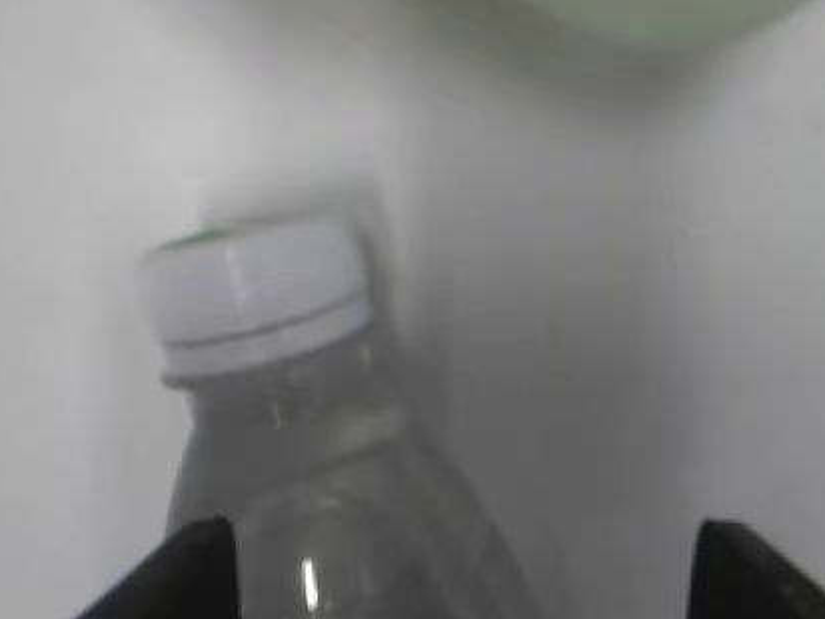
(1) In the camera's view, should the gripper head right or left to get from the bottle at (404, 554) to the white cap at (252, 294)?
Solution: left
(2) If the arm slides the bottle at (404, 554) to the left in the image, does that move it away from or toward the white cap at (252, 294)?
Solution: toward
